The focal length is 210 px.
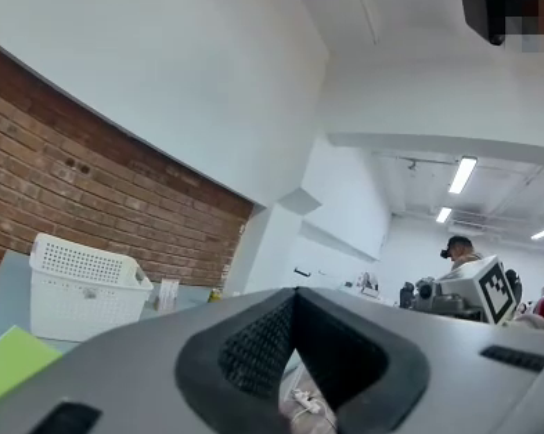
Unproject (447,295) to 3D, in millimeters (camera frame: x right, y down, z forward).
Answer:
(178, 87, 170)

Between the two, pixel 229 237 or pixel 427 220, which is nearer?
pixel 229 237

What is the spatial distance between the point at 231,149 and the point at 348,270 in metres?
3.432

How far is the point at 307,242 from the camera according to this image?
2496 millimetres

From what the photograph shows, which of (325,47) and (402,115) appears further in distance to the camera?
(325,47)

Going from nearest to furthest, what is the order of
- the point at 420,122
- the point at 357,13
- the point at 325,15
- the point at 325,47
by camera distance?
the point at 420,122
the point at 357,13
the point at 325,15
the point at 325,47

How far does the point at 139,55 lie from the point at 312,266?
2650mm

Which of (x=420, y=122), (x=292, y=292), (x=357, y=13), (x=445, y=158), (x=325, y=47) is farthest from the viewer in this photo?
(x=445, y=158)

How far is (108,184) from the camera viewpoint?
0.836 m

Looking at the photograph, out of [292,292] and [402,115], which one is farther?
[402,115]

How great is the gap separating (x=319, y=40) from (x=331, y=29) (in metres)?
0.167

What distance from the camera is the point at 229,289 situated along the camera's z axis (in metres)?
1.500

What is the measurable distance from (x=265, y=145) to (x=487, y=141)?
144.2 cm

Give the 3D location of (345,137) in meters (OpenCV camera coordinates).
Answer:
(0.565, -0.615, 1.482)

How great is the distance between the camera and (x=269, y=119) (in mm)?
1343

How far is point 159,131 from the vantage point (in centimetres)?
84.1

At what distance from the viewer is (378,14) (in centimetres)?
123.7

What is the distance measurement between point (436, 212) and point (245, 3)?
5914 millimetres

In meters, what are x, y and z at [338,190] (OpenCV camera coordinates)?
(0.788, -0.315, 2.390)

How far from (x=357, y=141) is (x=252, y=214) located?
99.7cm

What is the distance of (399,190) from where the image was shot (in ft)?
13.729

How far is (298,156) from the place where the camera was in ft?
4.912

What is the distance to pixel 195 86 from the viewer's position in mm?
902
